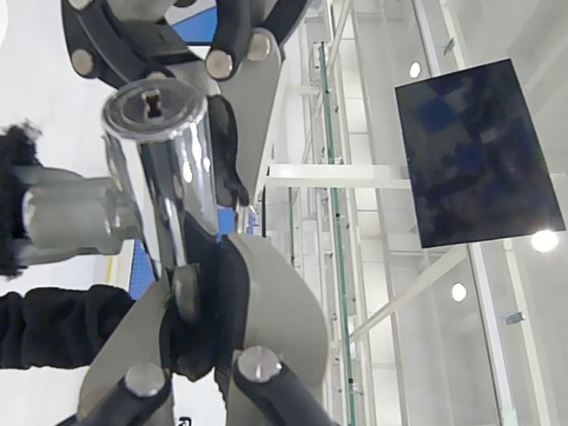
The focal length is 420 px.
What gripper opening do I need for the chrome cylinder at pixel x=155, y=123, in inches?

0.8 in.

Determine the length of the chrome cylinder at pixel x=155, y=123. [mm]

42 mm.

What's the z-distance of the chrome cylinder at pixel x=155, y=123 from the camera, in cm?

8.0 cm.

